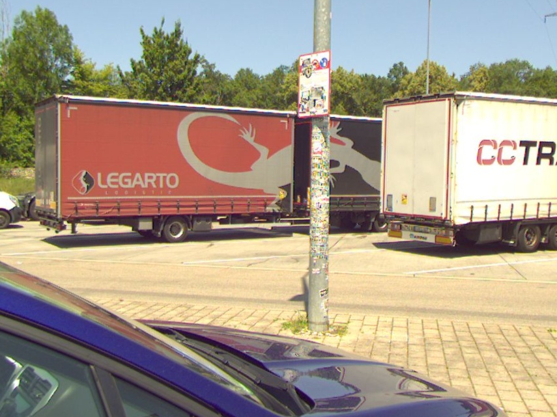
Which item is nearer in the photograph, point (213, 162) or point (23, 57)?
point (213, 162)

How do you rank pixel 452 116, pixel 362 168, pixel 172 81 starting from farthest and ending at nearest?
1. pixel 172 81
2. pixel 362 168
3. pixel 452 116

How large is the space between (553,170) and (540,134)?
1118 millimetres

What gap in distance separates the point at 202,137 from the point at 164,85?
26.3 m

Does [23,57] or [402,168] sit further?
[23,57]

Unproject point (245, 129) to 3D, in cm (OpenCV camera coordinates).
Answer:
(-107, -240, 2014)

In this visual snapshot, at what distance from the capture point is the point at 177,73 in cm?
4329

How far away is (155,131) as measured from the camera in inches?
727

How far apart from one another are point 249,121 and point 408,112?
5.35 meters

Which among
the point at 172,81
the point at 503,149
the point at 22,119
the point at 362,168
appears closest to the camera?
the point at 503,149

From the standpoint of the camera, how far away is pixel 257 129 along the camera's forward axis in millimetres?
20447

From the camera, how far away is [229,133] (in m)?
19.9

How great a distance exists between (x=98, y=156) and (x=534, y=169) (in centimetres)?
1198

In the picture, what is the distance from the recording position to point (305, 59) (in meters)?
6.52

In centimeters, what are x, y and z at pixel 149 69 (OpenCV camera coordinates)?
(-875, -895, 4258)

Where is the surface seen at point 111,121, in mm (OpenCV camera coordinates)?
(-4716, -2340, 17709)

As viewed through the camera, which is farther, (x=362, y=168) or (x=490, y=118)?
(x=362, y=168)

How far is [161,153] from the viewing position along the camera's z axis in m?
18.6

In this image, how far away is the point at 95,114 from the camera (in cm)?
1746

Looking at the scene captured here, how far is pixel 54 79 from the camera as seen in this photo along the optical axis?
1582 inches

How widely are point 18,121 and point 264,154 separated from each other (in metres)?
25.5

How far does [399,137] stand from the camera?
17497 millimetres

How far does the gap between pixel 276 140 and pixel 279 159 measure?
580 mm
